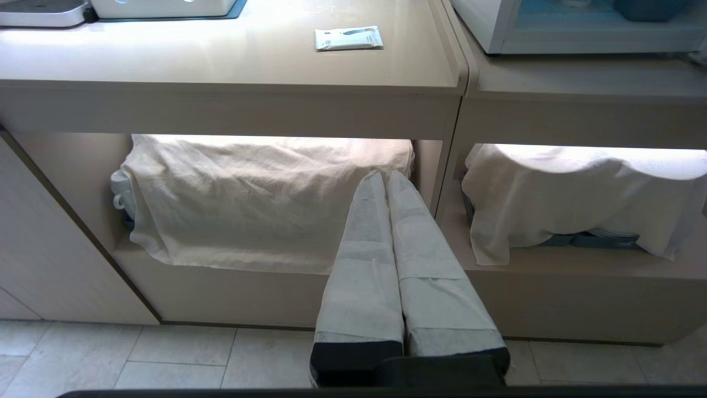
Comparing the surface at column 484, row 208 and the surface at column 266, row 374, the more distant object is the surface at column 266, row 374.
The surface at column 290, row 42 and the surface at column 620, row 60 sit about 584 mm from each other.
In this photo, of the surface at column 620, row 60 and the surface at column 580, row 285, the more distant one is the surface at column 580, row 285.
The surface at column 464, row 240 lies at a distance from the surface at column 580, row 285 of about 318 mm.
Going straight from the surface at column 493, row 173 to the surface at column 484, row 208 covers 104 mm.
In terms of distance to the camera, between the surface at column 290, row 42 and the surface at column 464, row 240 the larger belongs to the surface at column 464, row 240.
The distance between the lens and the surface at column 493, row 173 is 883 mm.
